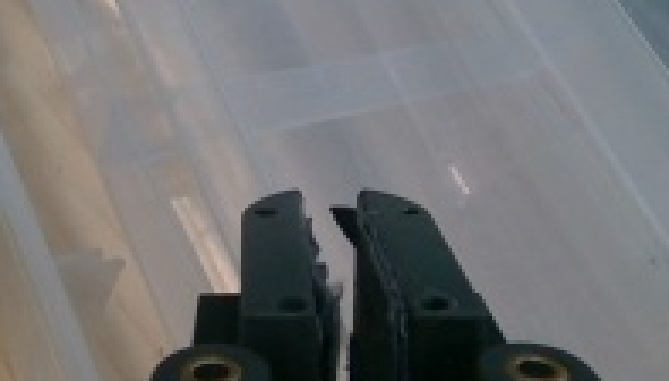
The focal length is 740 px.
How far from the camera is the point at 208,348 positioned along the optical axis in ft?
0.245

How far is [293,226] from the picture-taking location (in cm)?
10.5

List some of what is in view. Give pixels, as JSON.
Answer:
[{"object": "clear wall", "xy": [500, 49]}]

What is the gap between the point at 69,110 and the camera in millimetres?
291

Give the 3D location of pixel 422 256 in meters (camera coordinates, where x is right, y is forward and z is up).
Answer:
(0.011, 0.092, -0.008)

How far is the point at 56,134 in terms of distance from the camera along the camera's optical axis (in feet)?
0.927

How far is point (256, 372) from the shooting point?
0.233 feet

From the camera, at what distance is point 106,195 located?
28.1cm

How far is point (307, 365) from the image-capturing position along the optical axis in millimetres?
80

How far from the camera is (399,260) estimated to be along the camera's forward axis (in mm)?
91

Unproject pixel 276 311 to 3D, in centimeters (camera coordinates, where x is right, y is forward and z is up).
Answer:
(-0.6, 8.0, -1.3)
